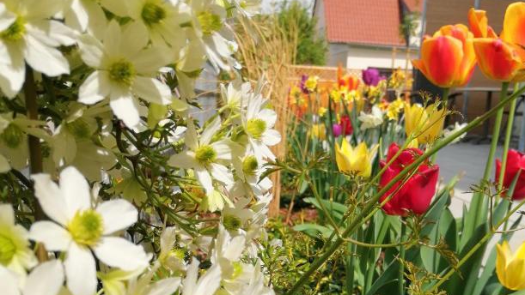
distance the green stem near <380, 195> to the orange tulip near <510, 41> (inches) = 13
the orange tulip near <510, 41> depth estimate (inches) = 35
